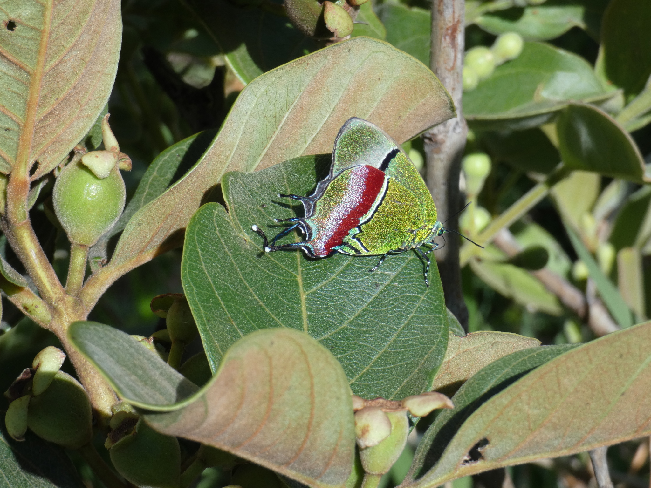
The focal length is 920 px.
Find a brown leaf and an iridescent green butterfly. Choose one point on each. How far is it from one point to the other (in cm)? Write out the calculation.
Brown leaf: pixel (476, 355), depth ~ 16.8 cm
Iridescent green butterfly: pixel (365, 203), depth ~ 18.3 cm
Gap across the image ~ 3.5 cm
Depth gap = 18.3 - 16.8 = 1.5 cm
Straight-line distance = sqrt(gap across the image**2 + depth gap**2) = sqrt(3.5**2 + 1.5**2) = 3.8 cm
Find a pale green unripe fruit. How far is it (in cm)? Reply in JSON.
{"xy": [87, 202], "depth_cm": 15.6}
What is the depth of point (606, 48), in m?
0.247
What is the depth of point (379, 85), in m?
0.168
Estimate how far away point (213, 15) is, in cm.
20.4
